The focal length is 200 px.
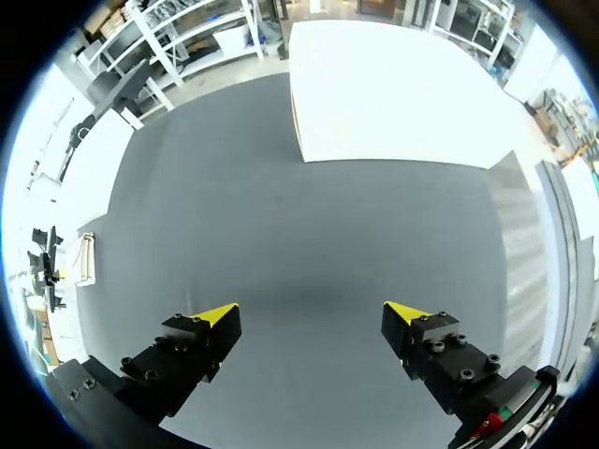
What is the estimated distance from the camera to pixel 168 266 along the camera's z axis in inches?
10.64

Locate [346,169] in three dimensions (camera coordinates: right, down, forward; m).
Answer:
(0.056, -0.093, 0.284)

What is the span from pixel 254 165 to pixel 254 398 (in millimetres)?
367

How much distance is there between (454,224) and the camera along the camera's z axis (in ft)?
0.812

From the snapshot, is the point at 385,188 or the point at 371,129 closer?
the point at 371,129

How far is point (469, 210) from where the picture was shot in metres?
0.250

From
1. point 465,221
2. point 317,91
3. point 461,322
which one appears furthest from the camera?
point 465,221

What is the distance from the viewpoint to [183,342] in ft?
0.206

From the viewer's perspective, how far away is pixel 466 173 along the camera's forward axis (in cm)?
26.7

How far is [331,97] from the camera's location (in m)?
0.177

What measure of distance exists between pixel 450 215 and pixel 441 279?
0.101 meters

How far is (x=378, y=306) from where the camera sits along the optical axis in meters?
0.232

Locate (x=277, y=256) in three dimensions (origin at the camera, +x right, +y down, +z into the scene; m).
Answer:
(-0.043, 0.033, 0.259)

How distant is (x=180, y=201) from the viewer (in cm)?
29.9

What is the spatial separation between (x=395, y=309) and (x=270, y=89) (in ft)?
1.533

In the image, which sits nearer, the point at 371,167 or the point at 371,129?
the point at 371,129

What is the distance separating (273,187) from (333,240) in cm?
11.8
